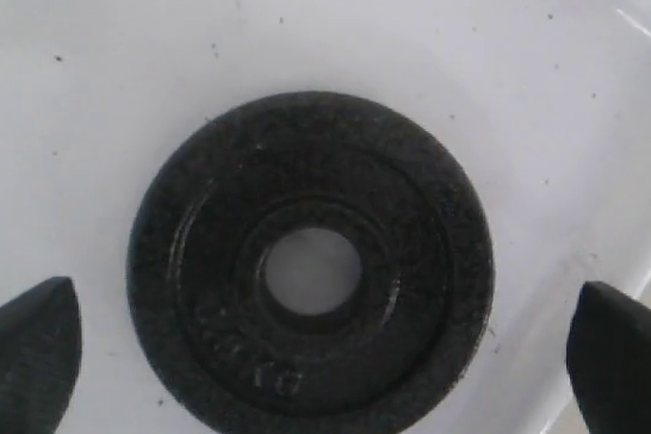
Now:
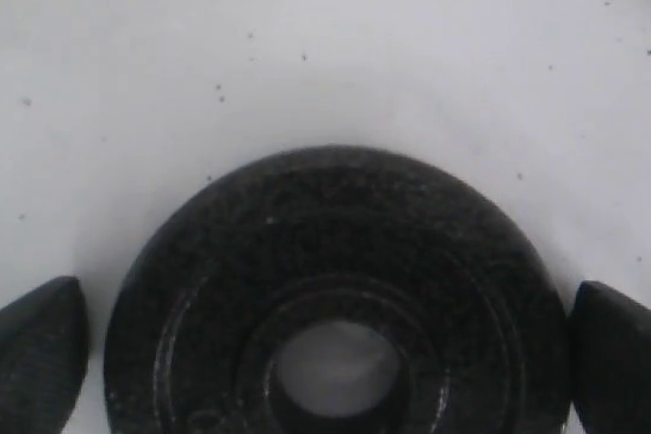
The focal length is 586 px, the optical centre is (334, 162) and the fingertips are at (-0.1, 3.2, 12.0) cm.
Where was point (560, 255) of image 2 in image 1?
[484, 179]
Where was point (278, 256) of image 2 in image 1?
[265, 178]
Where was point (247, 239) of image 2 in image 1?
[240, 163]
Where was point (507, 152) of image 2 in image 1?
[442, 98]
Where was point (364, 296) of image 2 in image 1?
[332, 206]
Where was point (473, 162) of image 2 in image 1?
[417, 106]
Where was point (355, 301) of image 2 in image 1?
[326, 210]
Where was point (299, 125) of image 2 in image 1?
[279, 76]
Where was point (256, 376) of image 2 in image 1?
[249, 270]
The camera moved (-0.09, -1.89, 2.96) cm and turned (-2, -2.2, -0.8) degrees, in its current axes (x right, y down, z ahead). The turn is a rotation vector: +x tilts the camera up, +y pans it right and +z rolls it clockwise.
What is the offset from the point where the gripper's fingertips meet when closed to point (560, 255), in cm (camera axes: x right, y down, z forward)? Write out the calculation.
In image 1: (484, 179)
Lens distortion: small
Without the rotation = (484, 179) rotated by (2, 2.2, 0.8) degrees = (508, 161)
Disparity in y = 161 - 255 = -94 px
Pixels from centre = 161 - 162 = -1 px
Depth = (focal length * move down - pixels from centre * move ahead) / disparity = (586 * (-1.89) - (-1) * 2.96) / (-94) = (-1107.54 - (-2.96)) / (-94) = -1104.58 / (-94) = 11.8 cm
Right of the camera = (x - centre x) * depth / focal length = (560 - 334) * 11.8 / 586 = 4.6 cm
Down from the camera = (y - centre y) * depth / focal length = (255 - 162) * 11.8 / 586 = 1.9 cm
From the fingertips = (right, down, depth) - fingertips = (4.6, 1.9, 11.8) - (-0.1, 3.2, 12.0) = (4.7, -1.3, -0.2) cm
Between the fingers? maybe
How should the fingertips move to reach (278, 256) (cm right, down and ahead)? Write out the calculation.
In image 1: (265, 178)
Lens distortion: small
Without the rotation = (265, 178) rotated by (2, 2.2, 0.8) degrees = (288, 157)
Disparity in y = 157 - 256 = -99 px
Pixels from centre = 157 - 162 = -5 px
Depth = (focal length * move down - pixels from centre * move ahead) / disparity = (586 * (-1.89) - (-5) * 2.96) / (-99) = (-1107.54 - (-14.8)) / (-99) = -1092.74 / (-99) = 11.0 cm
Right of the camera = (x - centre x) * depth / focal length = (278 - 334) * 11.0 / 586 = -1.1 cm
Down from the camera = (y - centre y) * depth / focal length = (256 - 162) * 11.0 / 586 = 1.8 cm
From the fingertips = (right, down, depth) - fingertips = (-1.1, 1.8, 11.0) - (-0.1, 3.2, 12.0) = (-1.0, -1.4, -1.0) cm
Between the fingers? maybe
